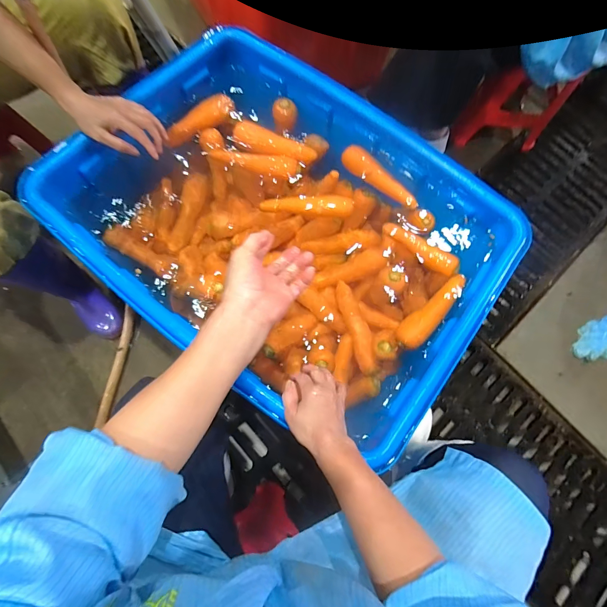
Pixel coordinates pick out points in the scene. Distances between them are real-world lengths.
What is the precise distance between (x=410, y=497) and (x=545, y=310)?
0.77 m

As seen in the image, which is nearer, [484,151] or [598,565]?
[598,565]

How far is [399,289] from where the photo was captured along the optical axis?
23.67 inches

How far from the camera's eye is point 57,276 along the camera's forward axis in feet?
2.40

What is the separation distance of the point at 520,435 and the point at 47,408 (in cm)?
111.5

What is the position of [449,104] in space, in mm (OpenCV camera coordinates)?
(363, -495, 825)

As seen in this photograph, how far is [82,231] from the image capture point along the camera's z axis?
1.653 ft

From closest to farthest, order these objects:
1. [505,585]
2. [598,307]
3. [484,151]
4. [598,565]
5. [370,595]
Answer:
[370,595] → [505,585] → [598,565] → [598,307] → [484,151]

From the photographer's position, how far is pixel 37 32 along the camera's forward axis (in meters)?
0.50

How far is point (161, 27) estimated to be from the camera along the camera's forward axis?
0.60 m

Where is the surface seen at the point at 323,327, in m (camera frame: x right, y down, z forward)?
(0.040, 0.048, 0.672)

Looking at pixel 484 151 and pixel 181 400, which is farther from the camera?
pixel 484 151

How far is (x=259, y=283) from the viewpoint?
0.33 metres

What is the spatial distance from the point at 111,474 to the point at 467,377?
853 millimetres

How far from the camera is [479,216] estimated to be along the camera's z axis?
0.60 metres

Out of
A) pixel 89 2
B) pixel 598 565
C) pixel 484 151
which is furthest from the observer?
pixel 484 151

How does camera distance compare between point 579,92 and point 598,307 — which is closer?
point 598,307

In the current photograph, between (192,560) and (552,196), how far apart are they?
1.28 metres

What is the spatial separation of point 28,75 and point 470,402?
3.611ft

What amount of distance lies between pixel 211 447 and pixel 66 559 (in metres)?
0.20

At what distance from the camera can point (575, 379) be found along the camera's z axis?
0.86 m

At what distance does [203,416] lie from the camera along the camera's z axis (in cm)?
30.5

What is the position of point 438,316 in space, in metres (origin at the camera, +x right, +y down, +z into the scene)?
(0.231, 0.022, 0.566)
